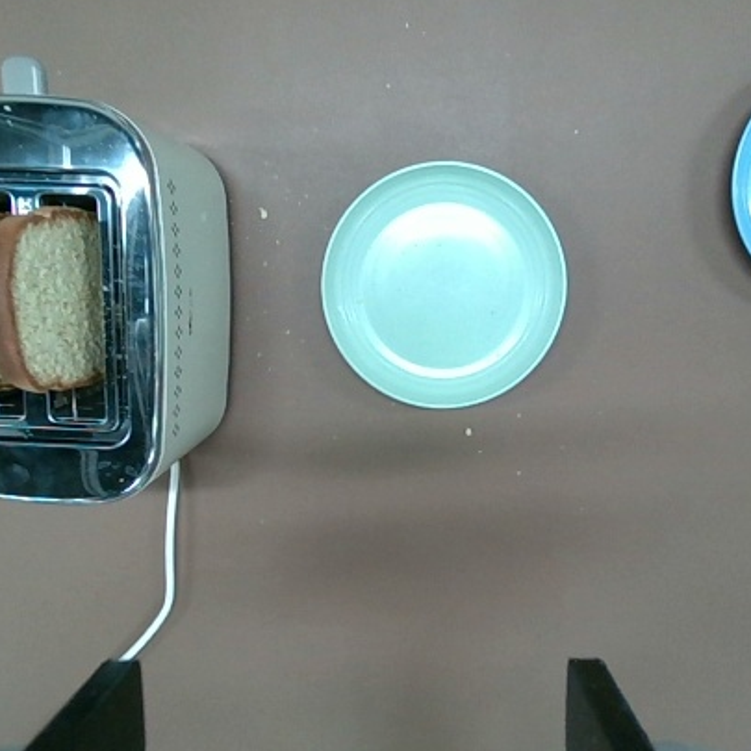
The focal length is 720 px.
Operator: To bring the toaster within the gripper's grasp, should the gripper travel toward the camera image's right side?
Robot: no
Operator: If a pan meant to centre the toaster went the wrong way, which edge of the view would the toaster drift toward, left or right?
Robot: left
